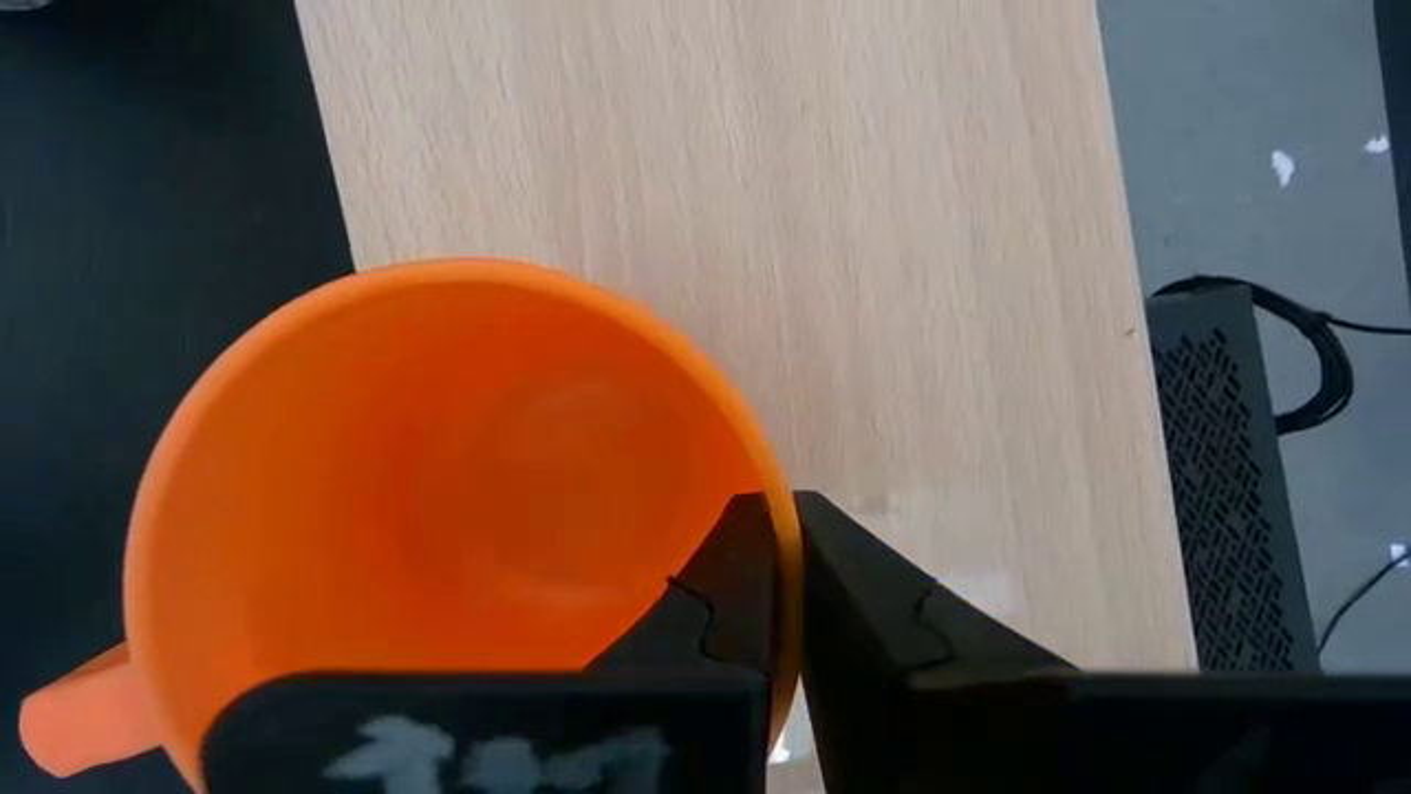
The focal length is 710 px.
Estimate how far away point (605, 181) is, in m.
0.17
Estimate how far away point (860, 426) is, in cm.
18.1
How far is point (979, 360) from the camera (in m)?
0.18
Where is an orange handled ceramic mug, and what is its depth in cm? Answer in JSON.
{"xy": [457, 453], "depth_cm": 14.4}
